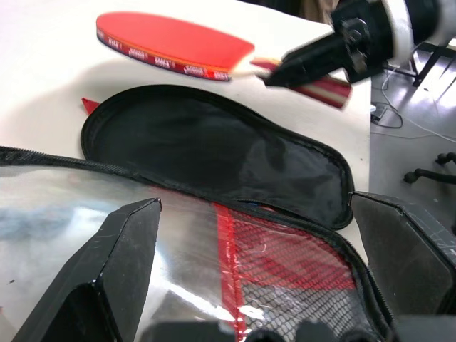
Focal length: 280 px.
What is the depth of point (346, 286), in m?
0.187
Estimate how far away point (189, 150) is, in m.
0.272
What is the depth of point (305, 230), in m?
0.215
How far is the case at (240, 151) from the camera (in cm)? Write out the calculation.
True size ≈ 25.7 cm
Edge pixels: (94, 110), (353, 183)
Size in pixels = √((353 - 94)² + (183 - 110)²) = 269 px
Distance = focal length × true size / size in pixels = 280 × 25.7 / 269 = 26.8 cm
